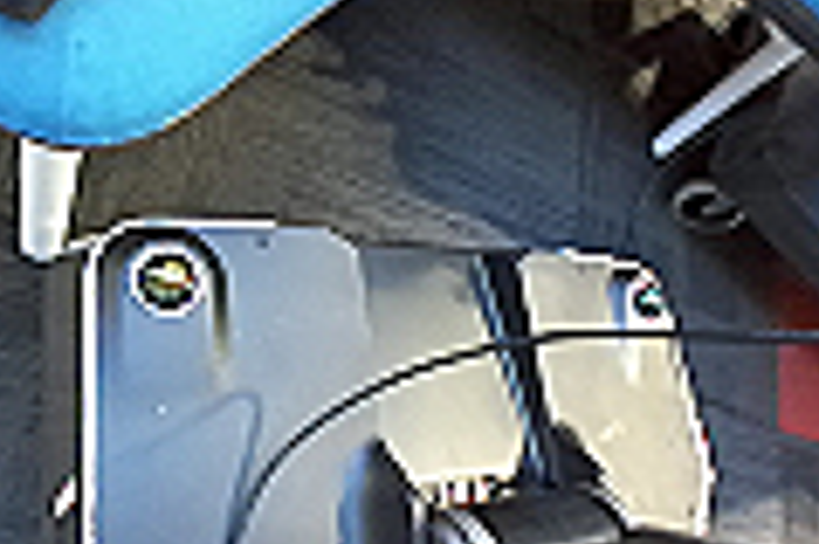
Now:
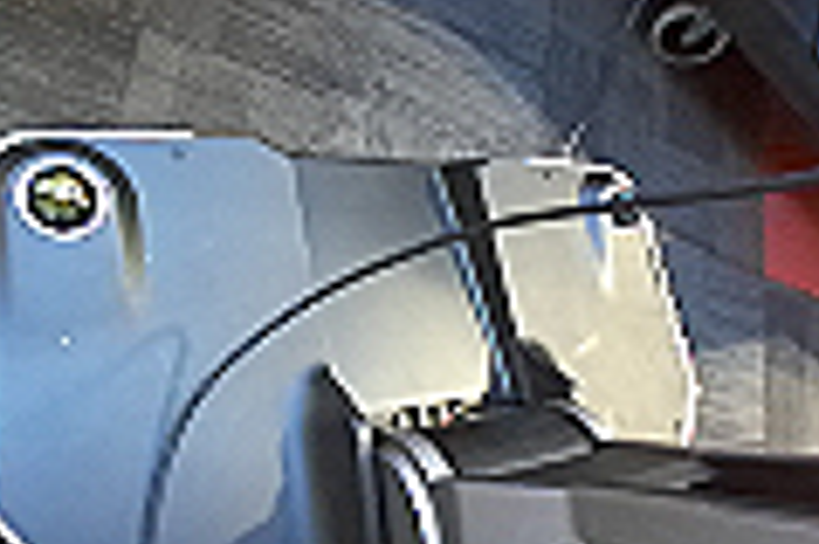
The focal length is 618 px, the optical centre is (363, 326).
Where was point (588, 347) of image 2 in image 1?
[613, 431]
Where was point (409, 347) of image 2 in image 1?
[452, 424]
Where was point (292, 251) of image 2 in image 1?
[355, 333]
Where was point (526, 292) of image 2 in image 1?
[559, 380]
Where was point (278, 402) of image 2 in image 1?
[339, 472]
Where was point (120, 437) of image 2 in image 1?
[204, 497]
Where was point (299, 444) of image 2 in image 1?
[358, 512]
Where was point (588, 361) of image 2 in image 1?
[613, 444]
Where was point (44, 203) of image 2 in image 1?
[153, 284]
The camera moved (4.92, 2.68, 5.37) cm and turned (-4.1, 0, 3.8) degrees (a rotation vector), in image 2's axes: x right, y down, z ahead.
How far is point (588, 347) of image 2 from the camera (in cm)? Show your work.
Match in image 1: (613, 431)
Lens distortion: small
With the camera's turn undone = (613, 431) rotated by (4.1, 0, -3.8) degrees = (616, 369)
Shift in x = 616 - 588 = 28 px
Pixels from centre = 616 - 363 = 253 px
Depth = (focal length * move right - pixels from centre * move ahead) / shift = (618 * 4.92 - 253 * 5.37) / 28 = (3040.56 - 1358.61) / 28 = 1681.95 / 28 = 60.1 cm
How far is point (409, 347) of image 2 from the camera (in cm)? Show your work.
Match in image 1: (452, 424)
Lens distortion: small
With the camera's turn undone = (452, 424) rotated by (4.1, 0, -3.8) degrees = (456, 373)
Shift in x = 456 - 409 = 47 px
Pixels from centre = 456 - 363 = 93 px
Depth = (focal length * move right - pixels from centre * move ahead) / shift = (618 * 4.92 - 93 * 5.37) / 47 = (3040.56 - 499.41) / 47 = 2541.15 / 47 = 54.1 cm
